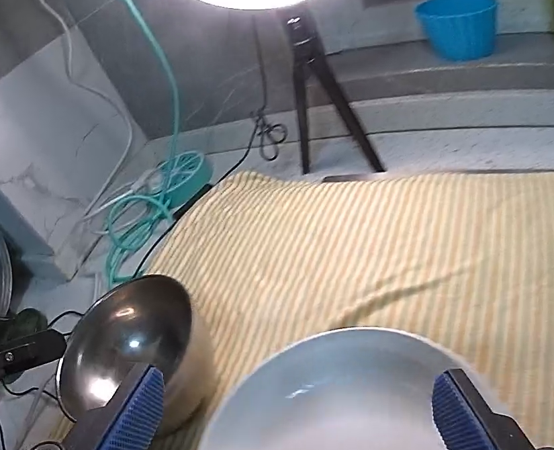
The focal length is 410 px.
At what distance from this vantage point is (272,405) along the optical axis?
0.252 meters

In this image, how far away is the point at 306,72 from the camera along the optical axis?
0.454m

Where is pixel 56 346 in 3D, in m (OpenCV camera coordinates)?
(-0.133, 0.069, 0.214)

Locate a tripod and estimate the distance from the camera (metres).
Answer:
(301, 44), 0.427 metres

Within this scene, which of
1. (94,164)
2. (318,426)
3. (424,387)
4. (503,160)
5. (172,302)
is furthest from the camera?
(94,164)

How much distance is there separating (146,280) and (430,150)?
370mm

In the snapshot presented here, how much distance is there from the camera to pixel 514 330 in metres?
0.248

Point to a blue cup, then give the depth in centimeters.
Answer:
(458, 25), 42.0 centimeters

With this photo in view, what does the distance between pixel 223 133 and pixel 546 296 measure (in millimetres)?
549

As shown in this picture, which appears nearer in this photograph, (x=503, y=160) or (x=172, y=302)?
(x=172, y=302)

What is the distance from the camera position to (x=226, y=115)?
66.3cm

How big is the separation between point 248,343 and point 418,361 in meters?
0.158

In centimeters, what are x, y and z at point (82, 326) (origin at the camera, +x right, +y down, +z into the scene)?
(-17.5, 8.7, 33.4)

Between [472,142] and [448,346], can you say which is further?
[472,142]

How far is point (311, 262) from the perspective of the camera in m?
0.380

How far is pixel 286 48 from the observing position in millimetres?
535

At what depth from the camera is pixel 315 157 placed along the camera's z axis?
22.72 inches

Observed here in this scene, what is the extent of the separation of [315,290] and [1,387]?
0.498 metres

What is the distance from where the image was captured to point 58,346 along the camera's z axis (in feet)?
0.705
